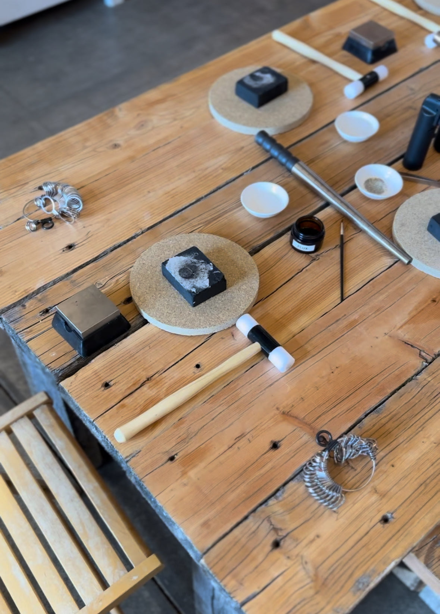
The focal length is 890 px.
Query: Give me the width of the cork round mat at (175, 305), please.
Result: About 170 millimeters.
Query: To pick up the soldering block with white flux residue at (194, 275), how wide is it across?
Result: About 59 millimeters.
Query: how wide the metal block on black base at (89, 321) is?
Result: About 91 millimeters.
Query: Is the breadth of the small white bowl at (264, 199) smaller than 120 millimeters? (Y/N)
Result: Y.
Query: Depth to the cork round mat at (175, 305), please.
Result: About 1159 millimeters.
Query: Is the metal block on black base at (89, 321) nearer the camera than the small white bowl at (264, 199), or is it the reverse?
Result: The metal block on black base.
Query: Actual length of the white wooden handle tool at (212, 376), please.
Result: About 231 millimeters.
